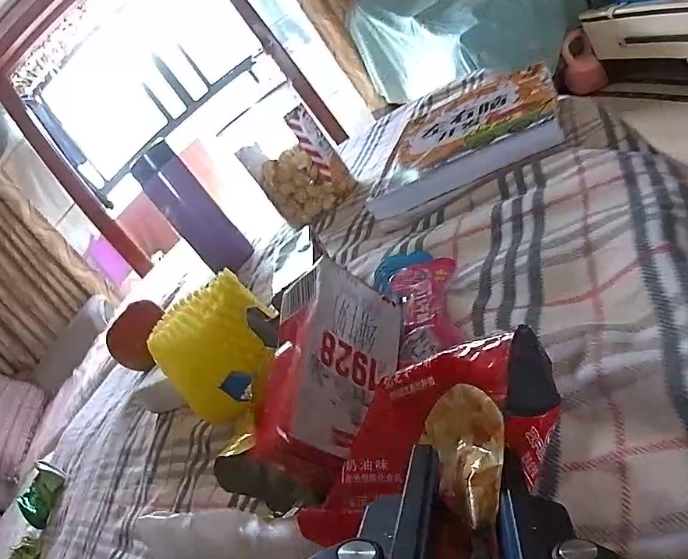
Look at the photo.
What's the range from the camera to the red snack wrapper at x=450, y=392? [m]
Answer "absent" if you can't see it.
0.1
